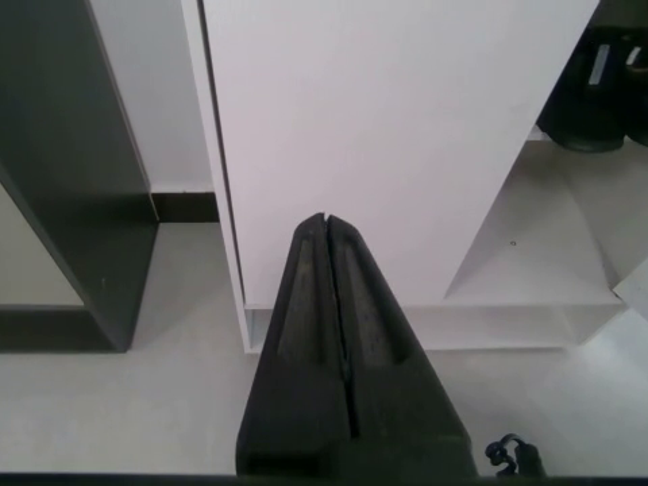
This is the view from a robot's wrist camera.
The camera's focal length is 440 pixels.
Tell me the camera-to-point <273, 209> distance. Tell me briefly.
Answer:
From where the picture was taken, point <273, 209> is about 15.2 inches away.
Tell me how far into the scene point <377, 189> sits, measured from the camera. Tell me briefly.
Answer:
From the lens, point <377, 189> is about 14.9 inches away.
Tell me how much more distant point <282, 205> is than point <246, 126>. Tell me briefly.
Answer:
Measured from the camera, point <282, 205> sits behind point <246, 126> by 2.5 inches.
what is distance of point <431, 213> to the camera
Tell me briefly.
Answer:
Point <431, 213> sits 16.0 inches from the camera.
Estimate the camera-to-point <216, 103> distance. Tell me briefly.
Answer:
In this image, the depth of point <216, 103> is roughly 12.0 inches.
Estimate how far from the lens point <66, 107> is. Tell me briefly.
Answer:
In camera coordinates, point <66, 107> has a depth of 16.7 inches.
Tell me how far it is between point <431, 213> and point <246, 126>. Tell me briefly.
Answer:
Straight-line distance, point <431, 213> to point <246, 126>: 7.3 inches.
